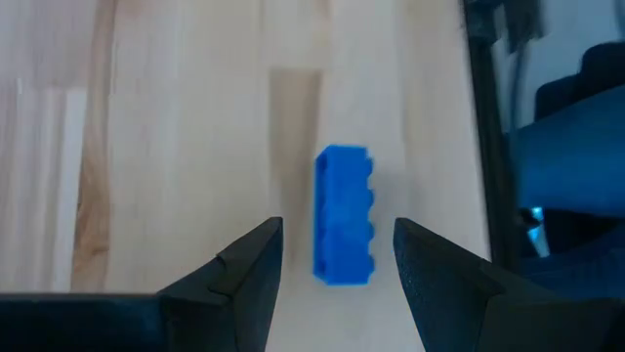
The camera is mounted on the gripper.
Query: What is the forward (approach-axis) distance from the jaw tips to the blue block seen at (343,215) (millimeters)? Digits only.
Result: 36
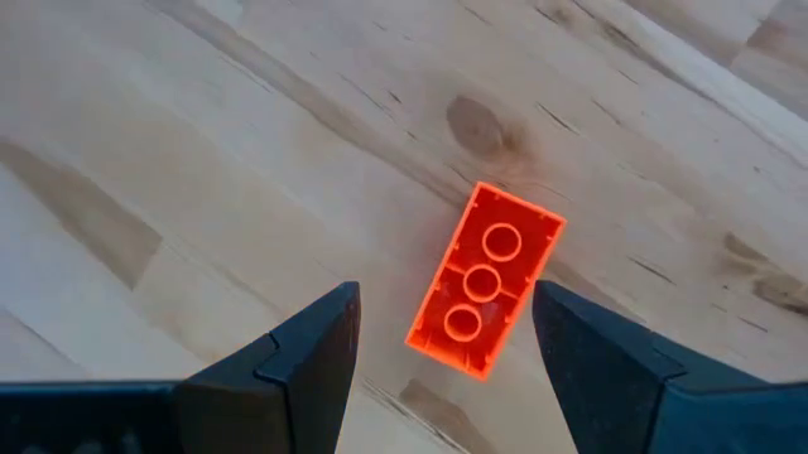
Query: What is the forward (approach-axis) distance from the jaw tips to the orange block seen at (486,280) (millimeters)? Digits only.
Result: 32
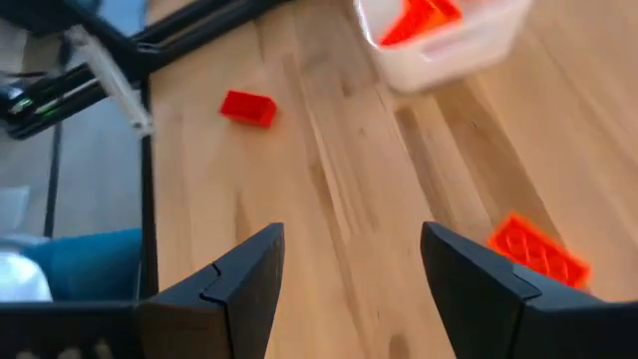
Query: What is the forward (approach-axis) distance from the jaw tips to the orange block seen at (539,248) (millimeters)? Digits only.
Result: 113
